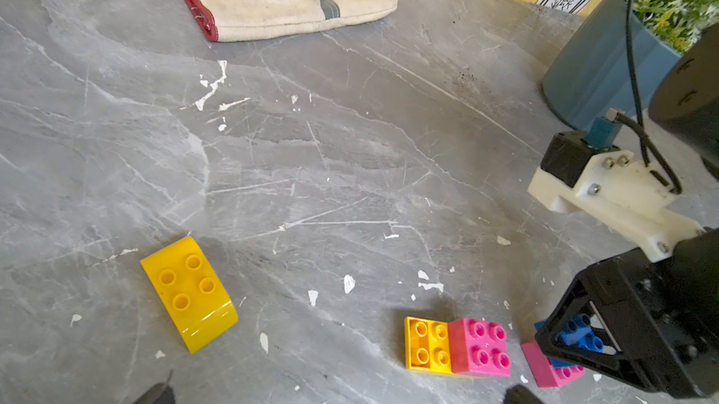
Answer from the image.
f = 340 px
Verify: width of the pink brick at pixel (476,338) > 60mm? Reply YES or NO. NO
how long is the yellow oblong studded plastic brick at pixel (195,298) About 60mm
